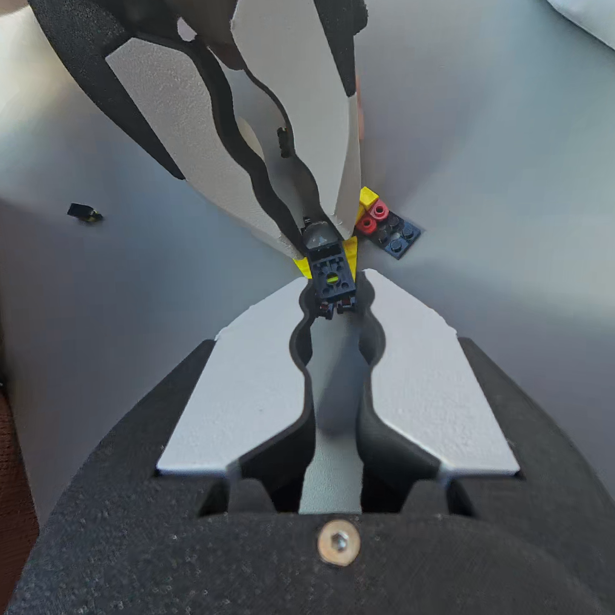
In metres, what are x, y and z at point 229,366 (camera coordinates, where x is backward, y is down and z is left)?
(-0.086, 0.014, 0.018)

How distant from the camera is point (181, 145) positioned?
0.127 meters

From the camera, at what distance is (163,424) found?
0.240 ft

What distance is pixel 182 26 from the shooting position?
229 mm

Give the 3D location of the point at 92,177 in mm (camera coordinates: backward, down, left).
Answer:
(-240, -86, 140)

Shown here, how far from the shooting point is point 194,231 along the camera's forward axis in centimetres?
19.7

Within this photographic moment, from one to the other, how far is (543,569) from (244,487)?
0.151 ft

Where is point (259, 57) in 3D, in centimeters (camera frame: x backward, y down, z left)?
(-10.8, -7.8, 1.4)

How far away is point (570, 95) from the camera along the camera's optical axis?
13.9 cm

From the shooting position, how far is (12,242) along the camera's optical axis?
0.830ft

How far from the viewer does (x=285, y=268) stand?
0.560 ft

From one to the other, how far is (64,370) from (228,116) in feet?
0.555

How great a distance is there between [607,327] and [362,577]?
0.416ft

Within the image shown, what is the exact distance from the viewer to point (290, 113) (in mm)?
115

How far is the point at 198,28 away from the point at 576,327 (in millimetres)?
178

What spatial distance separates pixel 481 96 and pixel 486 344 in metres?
0.118

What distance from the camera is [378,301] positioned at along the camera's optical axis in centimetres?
10.7

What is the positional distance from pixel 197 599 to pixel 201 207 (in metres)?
0.186
